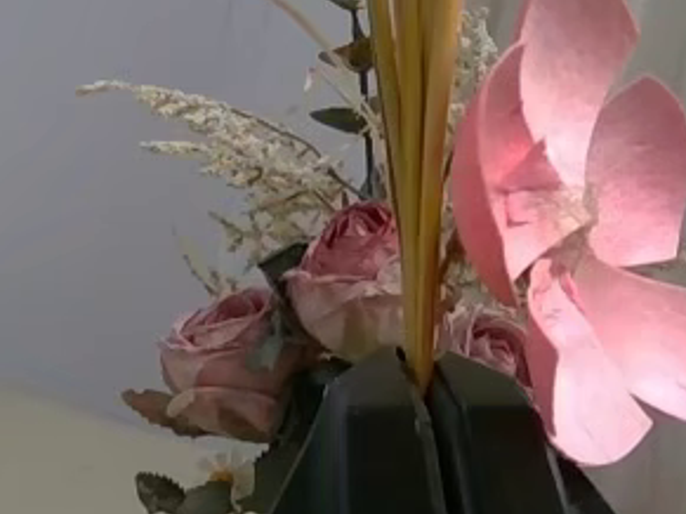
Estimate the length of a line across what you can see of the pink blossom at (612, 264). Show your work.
Physical span ~ 4.4 cm
Endpoints: (512, 47), (684, 419)
Span in pixels = sqrt((684 - 512)**2 + (419 - 47)**2) = 410 px
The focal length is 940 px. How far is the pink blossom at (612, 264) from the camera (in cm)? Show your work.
Distance from the camera = focal length * physical span / span in pixels = 940 * 4.4 / 410 = 10.1 cm
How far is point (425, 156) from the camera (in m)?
0.089
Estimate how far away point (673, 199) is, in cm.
11.7
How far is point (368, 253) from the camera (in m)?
0.204
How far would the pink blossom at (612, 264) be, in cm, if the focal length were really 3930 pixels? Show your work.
Distance from the camera = focal length * physical span / span in pixels = 3930 * 4.4 / 410 = 42.2 cm
